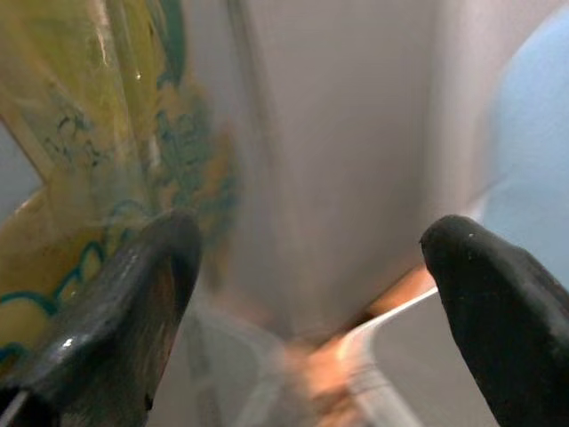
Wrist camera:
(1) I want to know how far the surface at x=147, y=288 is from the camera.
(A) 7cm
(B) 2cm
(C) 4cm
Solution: (A)
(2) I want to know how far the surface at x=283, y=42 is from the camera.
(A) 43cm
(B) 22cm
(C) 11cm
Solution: (A)
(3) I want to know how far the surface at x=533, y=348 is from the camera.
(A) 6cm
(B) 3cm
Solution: (A)
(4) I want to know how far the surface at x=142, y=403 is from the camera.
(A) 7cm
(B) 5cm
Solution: (A)
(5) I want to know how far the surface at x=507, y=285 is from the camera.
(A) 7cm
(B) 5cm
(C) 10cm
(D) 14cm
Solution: (A)
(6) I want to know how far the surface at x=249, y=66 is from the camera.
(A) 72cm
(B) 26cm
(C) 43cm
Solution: (C)
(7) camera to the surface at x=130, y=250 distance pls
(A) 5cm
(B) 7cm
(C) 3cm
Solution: (B)
